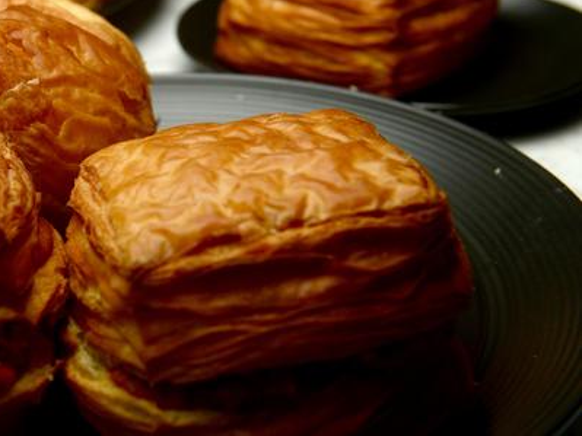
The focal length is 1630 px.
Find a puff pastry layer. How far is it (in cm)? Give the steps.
Position in the image: (257, 247)
Endpoints: (70, 258), (455, 235)
Size in the image = sqrt((455 - 70)**2 + (258 - 235)**2) = 386 px
Actual size ~ 9.2 cm
Depth = focal length * actual size / size in the image = 1630 * 9.2 / 386 = 38.8 cm
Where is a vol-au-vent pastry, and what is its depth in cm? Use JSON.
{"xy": [2, 78], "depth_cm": 46.2}
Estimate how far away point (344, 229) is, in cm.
38.5
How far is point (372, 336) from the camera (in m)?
0.394
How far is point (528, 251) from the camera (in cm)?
47.6
